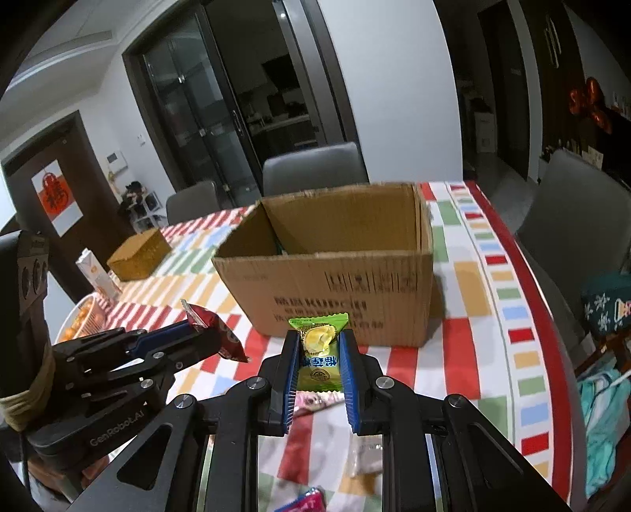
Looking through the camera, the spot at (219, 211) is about eighty-five centimetres away.
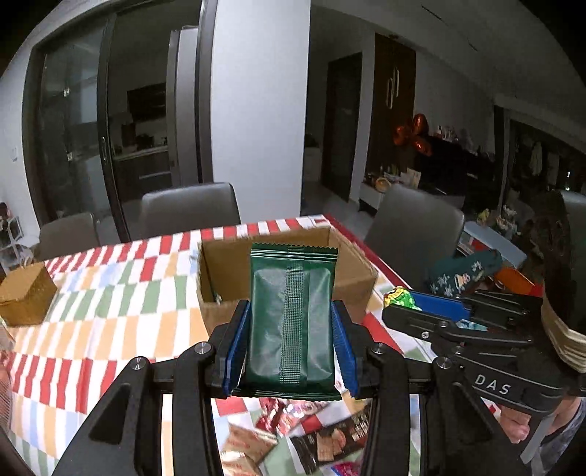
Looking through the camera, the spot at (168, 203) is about seventy-one centimetres away.
